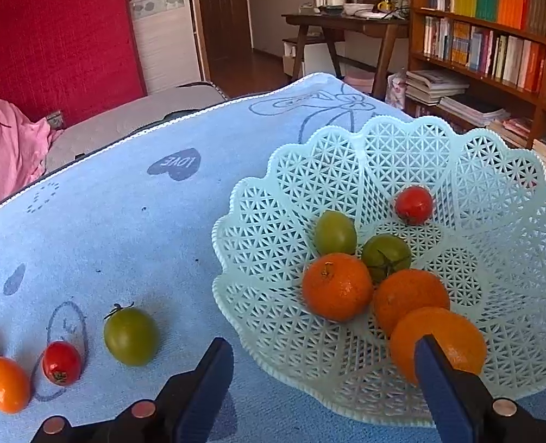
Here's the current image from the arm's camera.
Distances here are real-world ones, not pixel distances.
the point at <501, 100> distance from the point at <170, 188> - 65 inches
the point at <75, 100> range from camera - 96 inches
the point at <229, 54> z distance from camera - 193 inches
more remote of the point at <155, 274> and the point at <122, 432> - The point at <155, 274>
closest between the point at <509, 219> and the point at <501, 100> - The point at <509, 219>
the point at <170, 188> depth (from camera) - 13 inches
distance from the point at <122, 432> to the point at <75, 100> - 123 inches
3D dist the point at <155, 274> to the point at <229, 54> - 215 inches
